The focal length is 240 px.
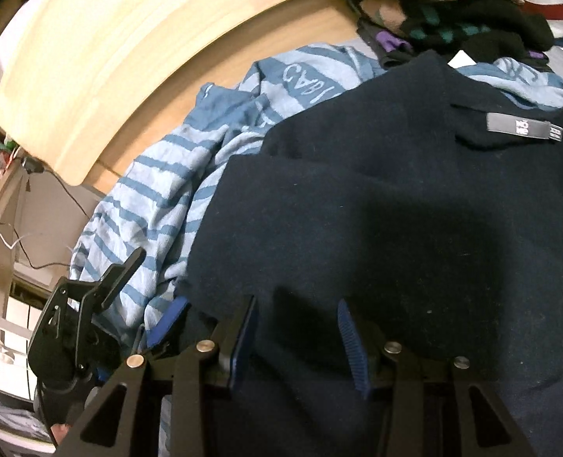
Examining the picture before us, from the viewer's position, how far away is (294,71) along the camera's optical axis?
0.263 metres

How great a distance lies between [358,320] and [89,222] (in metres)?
0.469

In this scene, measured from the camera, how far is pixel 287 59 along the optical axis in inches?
10.96

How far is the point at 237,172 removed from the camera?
0.193 m

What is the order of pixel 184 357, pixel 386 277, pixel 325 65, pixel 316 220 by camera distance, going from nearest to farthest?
pixel 184 357 → pixel 386 277 → pixel 316 220 → pixel 325 65

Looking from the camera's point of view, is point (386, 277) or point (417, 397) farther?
point (386, 277)

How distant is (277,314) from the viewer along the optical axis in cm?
13.6

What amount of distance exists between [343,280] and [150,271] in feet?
0.617

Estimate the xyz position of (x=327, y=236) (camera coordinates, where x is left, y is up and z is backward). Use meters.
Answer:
(-0.026, -0.005, -0.138)

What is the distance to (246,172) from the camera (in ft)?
0.609

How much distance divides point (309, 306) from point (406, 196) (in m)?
0.084

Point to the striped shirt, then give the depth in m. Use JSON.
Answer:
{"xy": [156, 200], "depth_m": 0.246}

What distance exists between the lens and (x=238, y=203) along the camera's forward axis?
0.585 feet

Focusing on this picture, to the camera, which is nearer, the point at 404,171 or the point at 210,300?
the point at 404,171

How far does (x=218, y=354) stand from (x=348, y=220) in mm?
98

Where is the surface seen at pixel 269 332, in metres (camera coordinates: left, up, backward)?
(0.007, -0.063, -0.135)

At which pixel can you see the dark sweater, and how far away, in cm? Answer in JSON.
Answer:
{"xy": [390, 207], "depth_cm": 12.5}

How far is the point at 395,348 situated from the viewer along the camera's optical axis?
0.231ft

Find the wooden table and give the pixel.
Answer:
[109, 55]

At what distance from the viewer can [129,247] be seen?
9.33 inches
